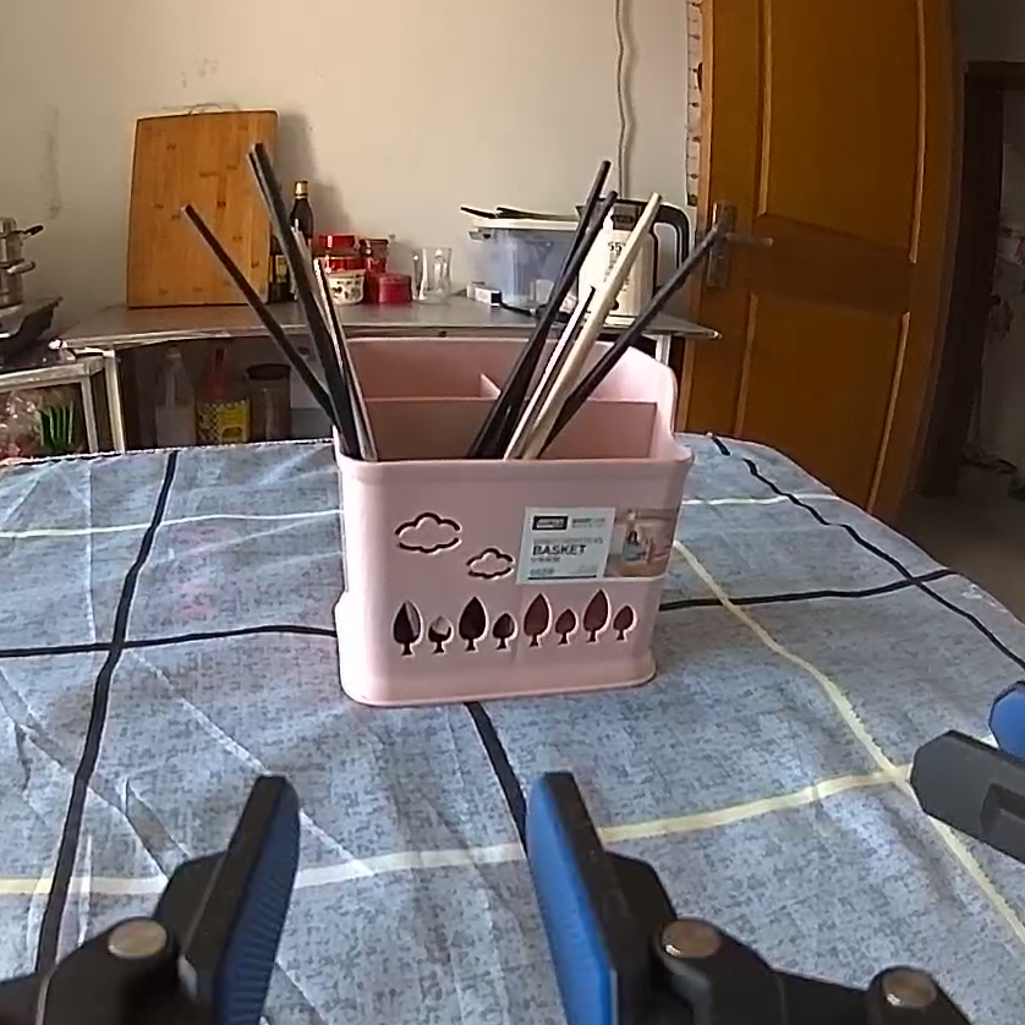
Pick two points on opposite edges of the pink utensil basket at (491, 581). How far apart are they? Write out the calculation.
True span: about 13.9 cm
Edges: (343, 521), (674, 526)
Apparent span = sqrt((674 - 343)^2 + (526 - 521)^2) = 331 px
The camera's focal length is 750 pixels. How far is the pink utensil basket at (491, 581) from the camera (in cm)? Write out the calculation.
Depth = focal length * true span / apparent span = 750 * 13.9 / 331 = 31.5 cm
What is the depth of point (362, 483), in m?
0.280
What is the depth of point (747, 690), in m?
0.326
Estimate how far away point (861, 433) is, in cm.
160.6
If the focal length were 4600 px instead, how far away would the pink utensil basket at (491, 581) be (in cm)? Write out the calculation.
Depth = focal length * true span / apparent span = 4600 * 13.9 / 331 = 193.2 cm
